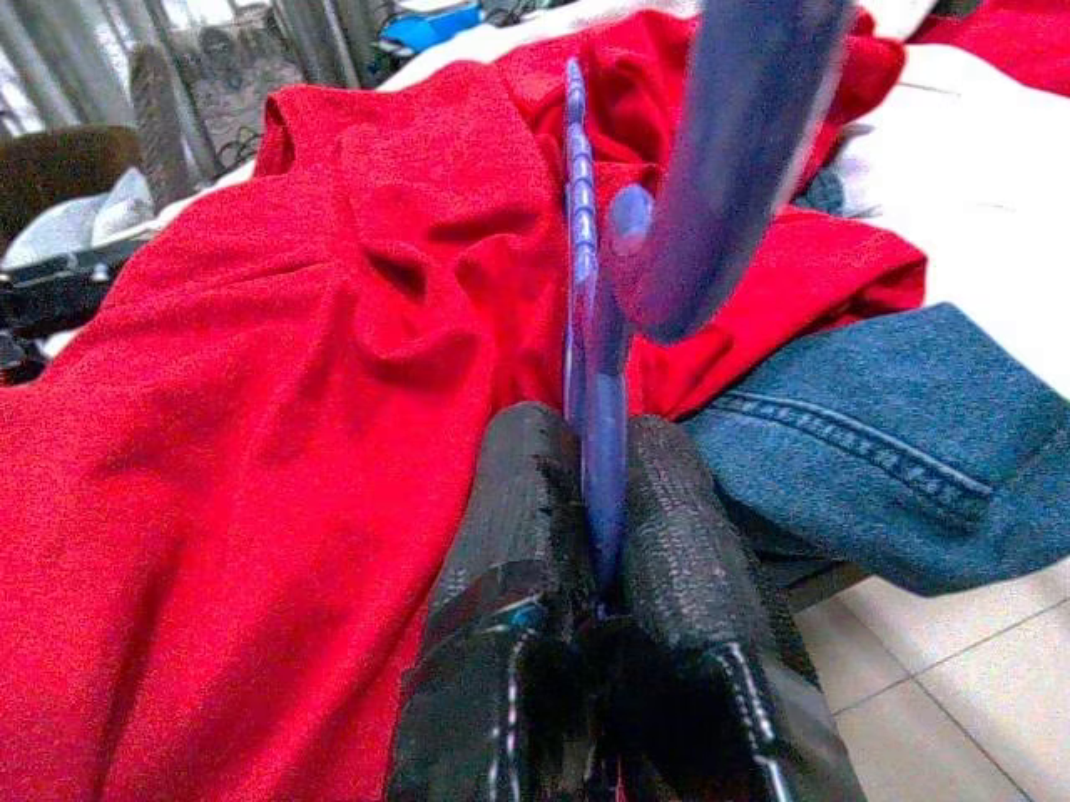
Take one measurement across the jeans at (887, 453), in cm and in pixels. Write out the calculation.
Actual size ≈ 7.3 cm
Edge pixels: (853, 326), (926, 595)
Apparent size = √((926 − 853)² + (595 − 326)²) = 279 px
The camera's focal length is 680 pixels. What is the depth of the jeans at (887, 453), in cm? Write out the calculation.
Distance from the camera = focal length × actual size ÷ apparent size = 680 × 7.3 ÷ 279 = 17.8 cm
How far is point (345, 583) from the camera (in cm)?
15.7
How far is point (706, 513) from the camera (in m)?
0.067
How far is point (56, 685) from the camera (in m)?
0.139
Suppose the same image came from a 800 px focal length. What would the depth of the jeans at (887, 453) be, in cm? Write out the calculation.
Distance from the camera = focal length × actual size ÷ apparent size = 800 × 7.3 ÷ 279 = 20.9 cm
